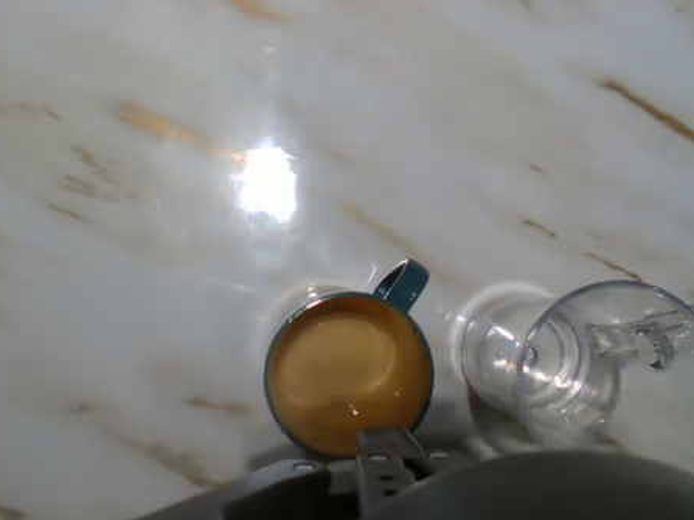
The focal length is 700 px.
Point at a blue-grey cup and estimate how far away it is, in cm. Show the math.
Pixel: (347, 370)
Edge pixels: (268, 406), (424, 338)
Size in the image = √((424 − 268)² + (406 − 338)²) = 170 px
Real size ≈ 8.2 cm
Distance = focal length × real size ÷ size in the image = 700 × 8.2 ÷ 170 = 33.8 cm
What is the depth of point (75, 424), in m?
0.45
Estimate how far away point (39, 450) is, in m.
0.45
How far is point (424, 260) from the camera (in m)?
0.44
